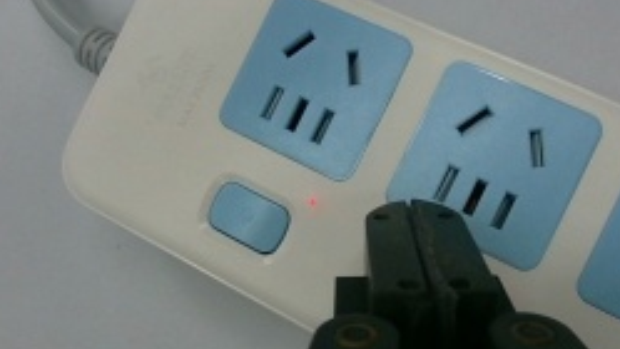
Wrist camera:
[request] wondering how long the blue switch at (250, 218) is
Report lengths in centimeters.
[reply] 1.9 cm
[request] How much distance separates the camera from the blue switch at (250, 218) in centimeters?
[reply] 11.7 cm
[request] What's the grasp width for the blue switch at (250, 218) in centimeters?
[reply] 1.1 cm
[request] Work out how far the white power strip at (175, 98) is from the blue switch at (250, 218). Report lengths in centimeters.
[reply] 3.3 cm
